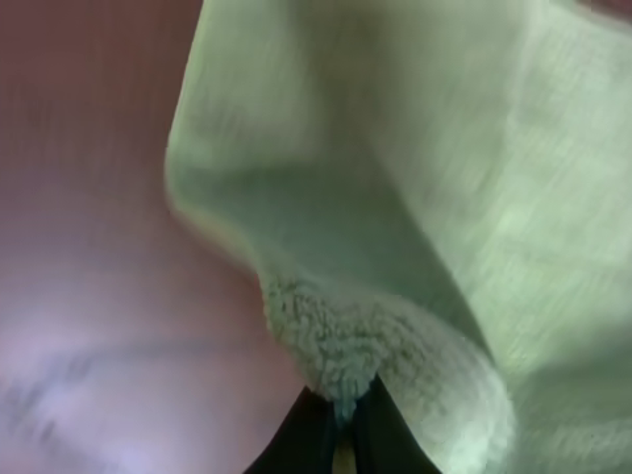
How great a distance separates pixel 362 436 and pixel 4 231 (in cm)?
16.6

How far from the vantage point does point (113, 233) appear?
17.8cm

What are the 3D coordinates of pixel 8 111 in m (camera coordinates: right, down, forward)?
(-0.116, -0.047, 0.167)

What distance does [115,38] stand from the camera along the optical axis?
17.6cm

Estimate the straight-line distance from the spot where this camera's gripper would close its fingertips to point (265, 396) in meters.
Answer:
0.113

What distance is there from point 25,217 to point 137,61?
0.248 feet

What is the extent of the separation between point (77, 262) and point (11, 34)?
3.50 inches

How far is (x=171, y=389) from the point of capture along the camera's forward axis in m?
0.186

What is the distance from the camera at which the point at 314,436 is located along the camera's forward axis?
6.3cm

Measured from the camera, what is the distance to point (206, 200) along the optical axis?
0.168 m

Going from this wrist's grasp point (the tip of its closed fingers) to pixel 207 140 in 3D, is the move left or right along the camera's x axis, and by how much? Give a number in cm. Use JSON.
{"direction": "left", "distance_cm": 4.7}

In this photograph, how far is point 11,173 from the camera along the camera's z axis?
0.168 m

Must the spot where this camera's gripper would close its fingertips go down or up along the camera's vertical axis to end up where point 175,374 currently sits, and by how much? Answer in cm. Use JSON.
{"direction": "down", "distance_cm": 2.5}

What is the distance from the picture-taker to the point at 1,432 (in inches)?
6.71

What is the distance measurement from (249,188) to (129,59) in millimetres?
74

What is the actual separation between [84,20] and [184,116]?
5.4 centimetres

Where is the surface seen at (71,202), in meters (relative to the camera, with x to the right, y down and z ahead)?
(-0.096, -0.014, 0.174)

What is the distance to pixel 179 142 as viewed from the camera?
0.174 m

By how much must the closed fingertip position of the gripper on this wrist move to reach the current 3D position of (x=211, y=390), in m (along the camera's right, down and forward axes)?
(-0.051, 0.034, 0.096)

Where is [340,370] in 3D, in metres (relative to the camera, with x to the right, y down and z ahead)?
(0.005, 0.025, 0.081)

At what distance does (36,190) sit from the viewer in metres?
0.171

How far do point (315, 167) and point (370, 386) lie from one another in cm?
10.8
